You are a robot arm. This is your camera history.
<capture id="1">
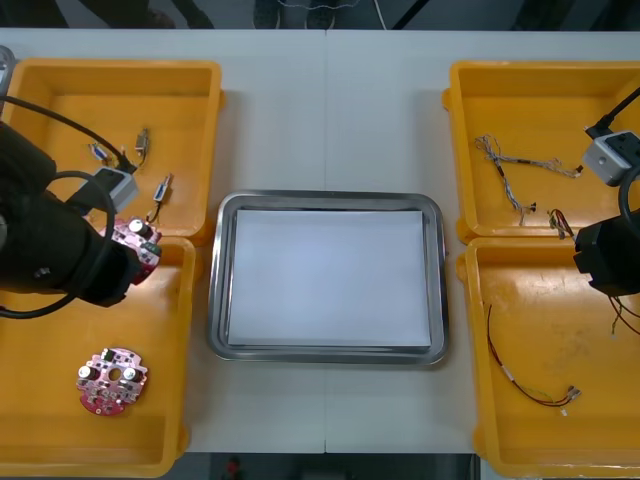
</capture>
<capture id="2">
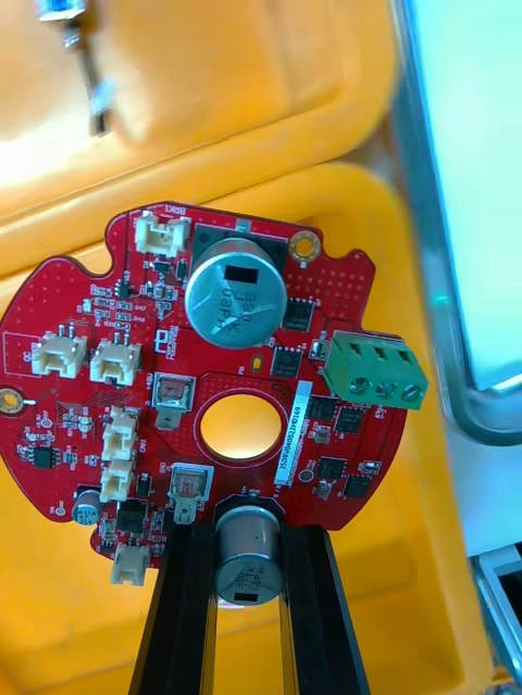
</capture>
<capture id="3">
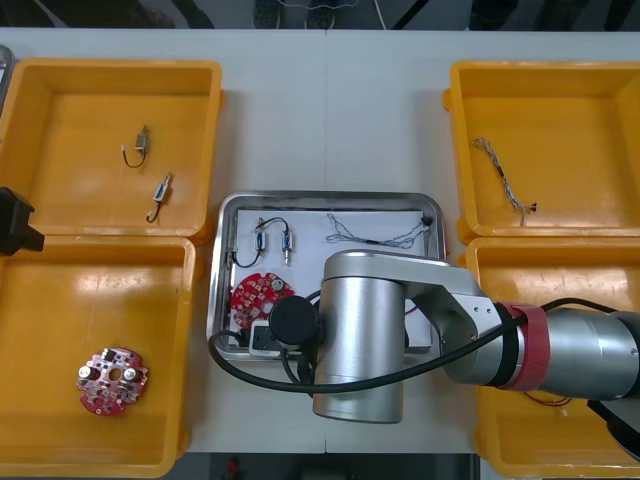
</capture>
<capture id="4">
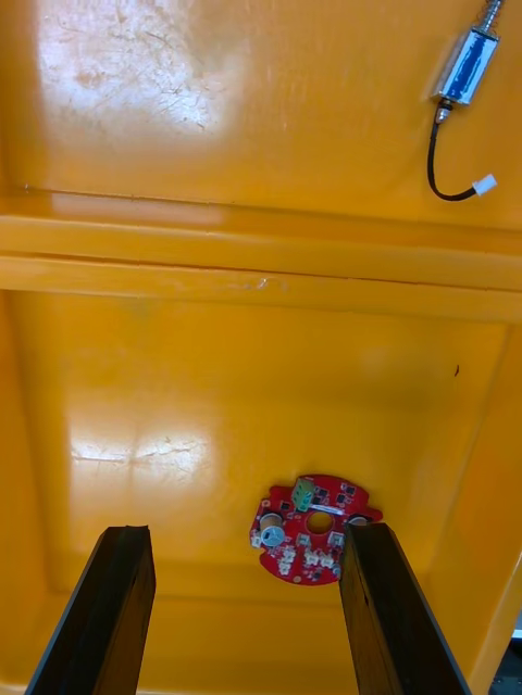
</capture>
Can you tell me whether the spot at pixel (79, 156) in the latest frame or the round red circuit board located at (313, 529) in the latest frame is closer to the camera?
spot at pixel (79, 156) in the latest frame
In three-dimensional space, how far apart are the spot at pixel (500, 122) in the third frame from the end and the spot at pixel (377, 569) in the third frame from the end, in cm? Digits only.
27.7
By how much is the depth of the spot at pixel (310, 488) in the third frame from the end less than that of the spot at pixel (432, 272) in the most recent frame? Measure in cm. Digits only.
7.1
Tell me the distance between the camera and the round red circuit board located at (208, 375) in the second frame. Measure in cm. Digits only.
9.7
